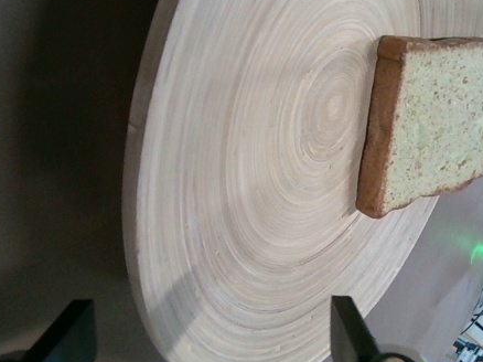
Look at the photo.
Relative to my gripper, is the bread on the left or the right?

Right.

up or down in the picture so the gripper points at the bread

Up.

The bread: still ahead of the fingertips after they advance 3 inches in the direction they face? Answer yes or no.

Yes.

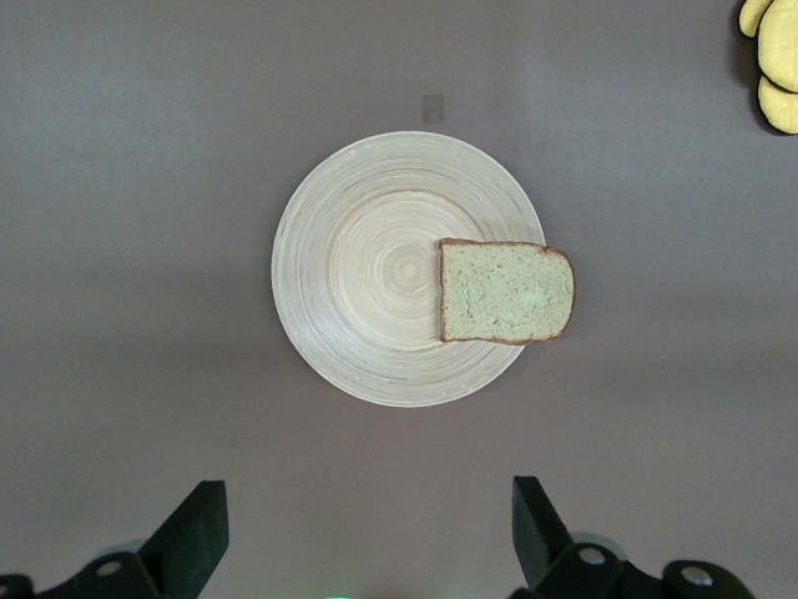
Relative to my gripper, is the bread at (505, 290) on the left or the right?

Right.

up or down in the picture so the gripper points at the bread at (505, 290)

Up.

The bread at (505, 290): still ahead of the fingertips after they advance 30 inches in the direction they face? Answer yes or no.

No.

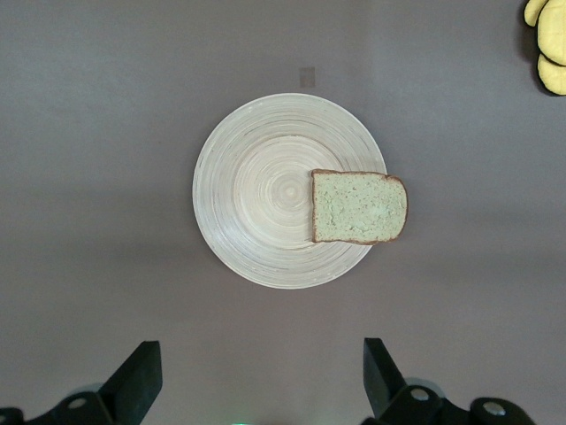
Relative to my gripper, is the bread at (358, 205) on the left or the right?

Right.

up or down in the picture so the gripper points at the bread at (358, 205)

Up.

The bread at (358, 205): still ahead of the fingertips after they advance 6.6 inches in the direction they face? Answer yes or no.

Yes.

